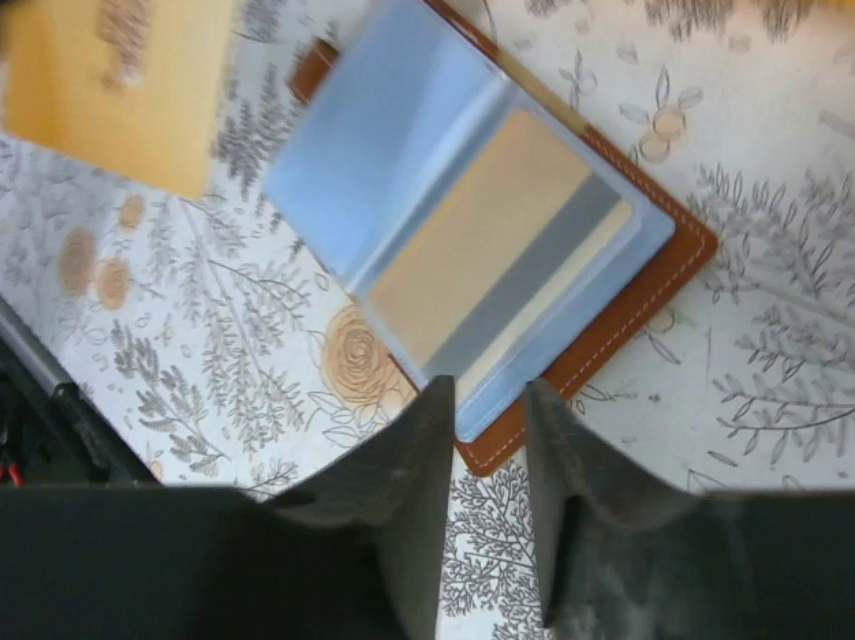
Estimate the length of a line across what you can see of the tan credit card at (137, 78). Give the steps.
Physical size ≈ 5.3 cm
Endpoints: (2, 54), (220, 93)
Size in the image = √((220 − 2)² + (93 − 54)²) = 221 px
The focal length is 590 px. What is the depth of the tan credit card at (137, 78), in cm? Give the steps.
Distance = focal length × physical size ÷ size in the image = 590 × 5.3 ÷ 221 = 14.1 cm
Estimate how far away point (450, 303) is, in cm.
19.5
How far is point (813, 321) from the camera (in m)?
0.154
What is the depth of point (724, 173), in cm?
16.7
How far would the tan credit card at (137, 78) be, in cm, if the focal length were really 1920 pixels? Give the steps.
Distance = focal length × physical size ÷ size in the image = 1920 × 5.3 ÷ 221 = 46.0 cm
